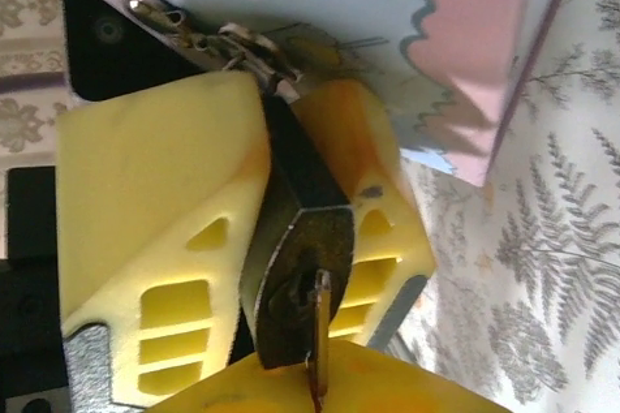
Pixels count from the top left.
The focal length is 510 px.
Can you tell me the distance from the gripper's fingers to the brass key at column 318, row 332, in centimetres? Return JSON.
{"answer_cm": 2.4}
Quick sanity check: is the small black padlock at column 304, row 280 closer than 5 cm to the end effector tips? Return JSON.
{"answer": true}
